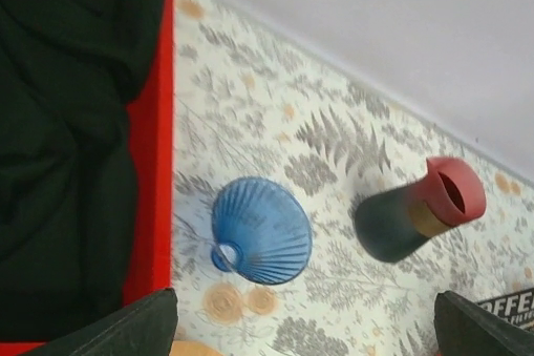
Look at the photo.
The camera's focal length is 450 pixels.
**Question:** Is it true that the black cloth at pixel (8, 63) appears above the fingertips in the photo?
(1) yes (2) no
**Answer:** 1

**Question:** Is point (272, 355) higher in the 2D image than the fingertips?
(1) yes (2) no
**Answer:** 2

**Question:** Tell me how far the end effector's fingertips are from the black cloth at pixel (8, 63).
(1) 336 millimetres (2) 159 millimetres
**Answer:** 1

